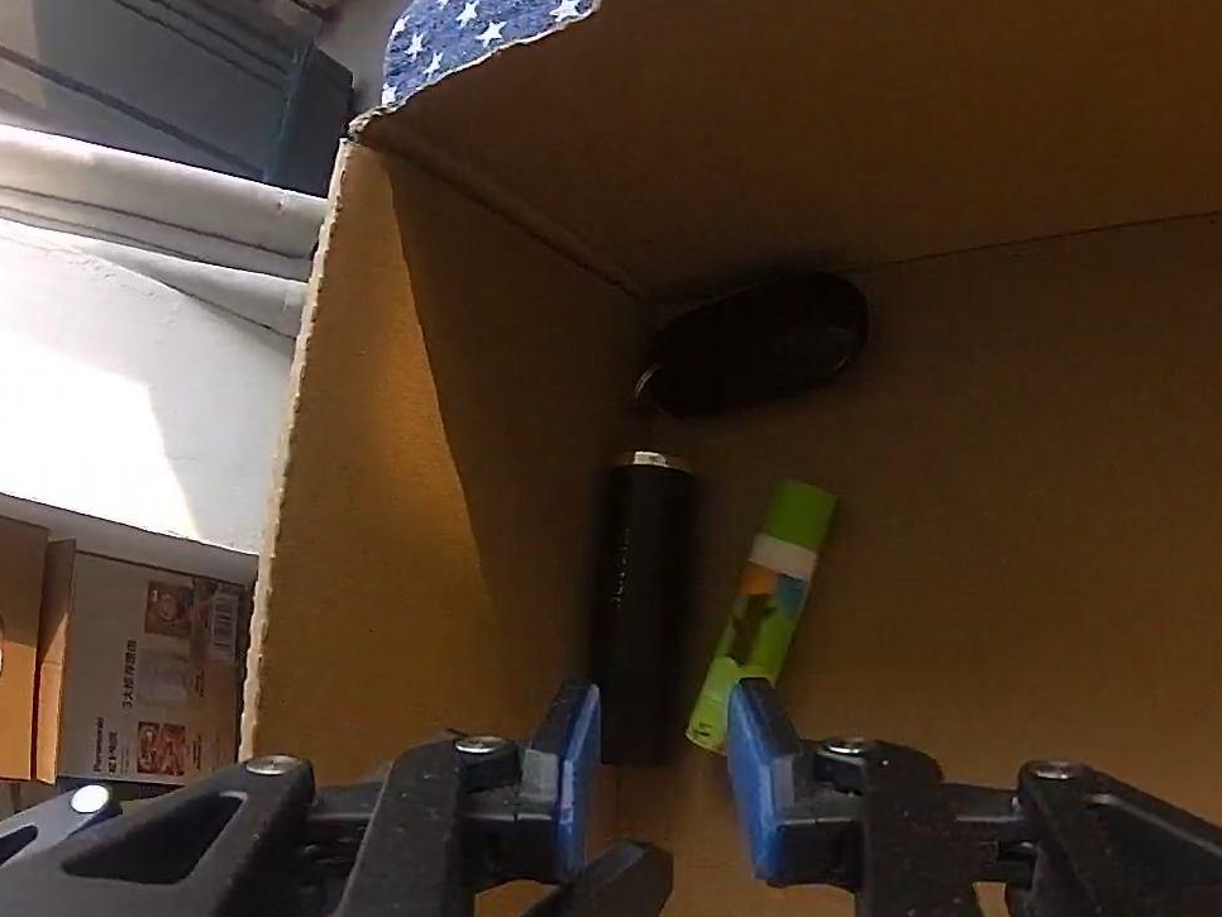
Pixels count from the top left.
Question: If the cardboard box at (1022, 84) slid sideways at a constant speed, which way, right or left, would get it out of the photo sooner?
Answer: Right.

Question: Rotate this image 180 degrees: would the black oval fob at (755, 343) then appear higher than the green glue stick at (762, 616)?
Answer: No.

